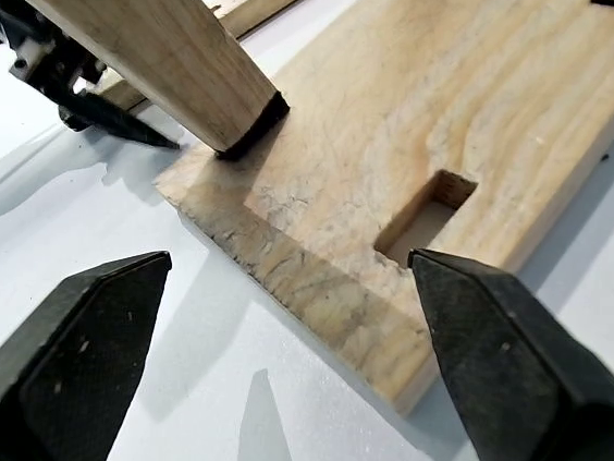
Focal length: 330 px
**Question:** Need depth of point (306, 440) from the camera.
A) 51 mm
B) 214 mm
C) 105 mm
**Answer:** C

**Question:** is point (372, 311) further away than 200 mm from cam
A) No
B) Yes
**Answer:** A

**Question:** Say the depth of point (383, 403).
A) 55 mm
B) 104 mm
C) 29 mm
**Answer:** B

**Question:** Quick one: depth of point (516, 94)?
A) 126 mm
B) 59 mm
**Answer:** A

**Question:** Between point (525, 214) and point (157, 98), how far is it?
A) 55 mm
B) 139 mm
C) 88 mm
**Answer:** B

